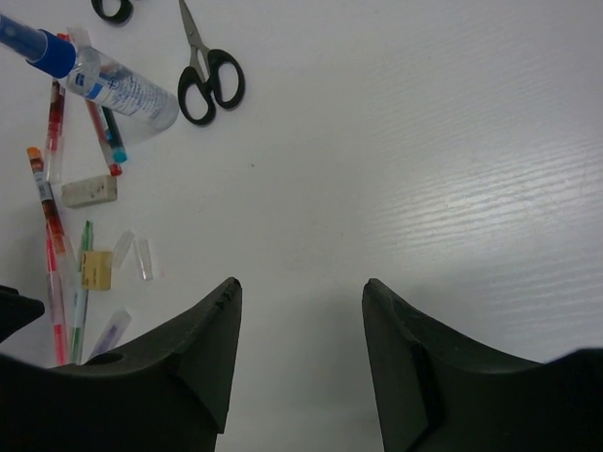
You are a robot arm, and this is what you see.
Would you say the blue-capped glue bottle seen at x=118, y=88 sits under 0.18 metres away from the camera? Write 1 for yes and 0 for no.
0
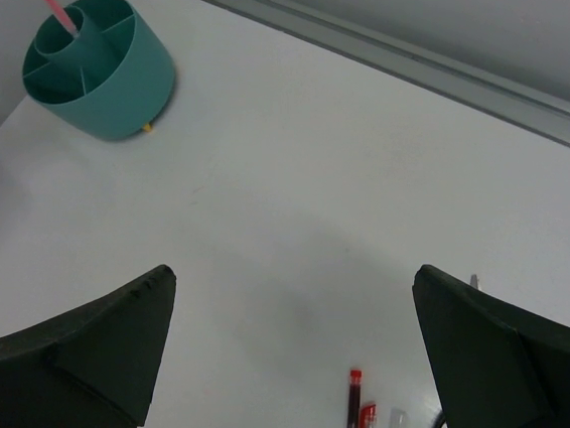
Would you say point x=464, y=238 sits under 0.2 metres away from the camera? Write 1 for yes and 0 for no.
0
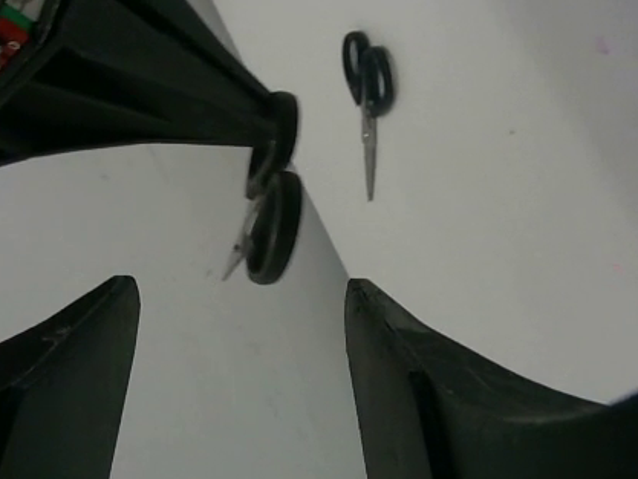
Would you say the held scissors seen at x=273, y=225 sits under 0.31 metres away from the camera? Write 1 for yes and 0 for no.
1
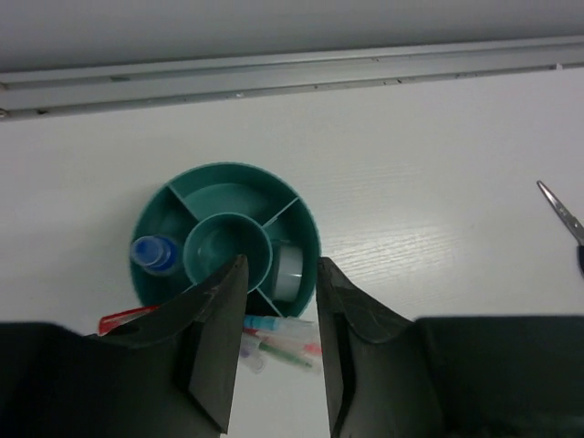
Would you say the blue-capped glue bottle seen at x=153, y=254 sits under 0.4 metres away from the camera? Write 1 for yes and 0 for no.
1
